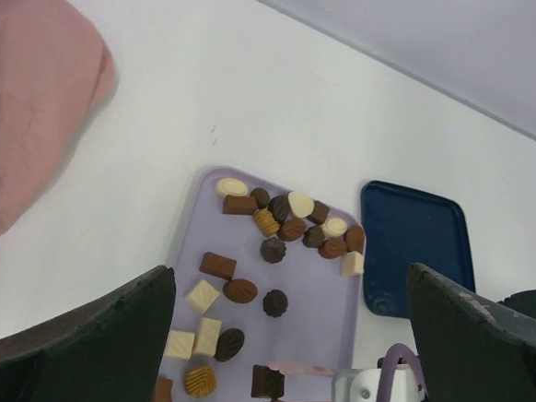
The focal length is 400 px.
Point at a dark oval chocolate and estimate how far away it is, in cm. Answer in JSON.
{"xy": [232, 336], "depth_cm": 39.5}
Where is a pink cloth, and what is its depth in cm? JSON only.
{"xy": [7, 69], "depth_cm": 35.1}
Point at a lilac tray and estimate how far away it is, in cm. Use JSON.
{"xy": [308, 336], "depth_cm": 44.5}
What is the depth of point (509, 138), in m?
0.749
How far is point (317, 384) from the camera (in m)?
0.431
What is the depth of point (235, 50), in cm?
53.5
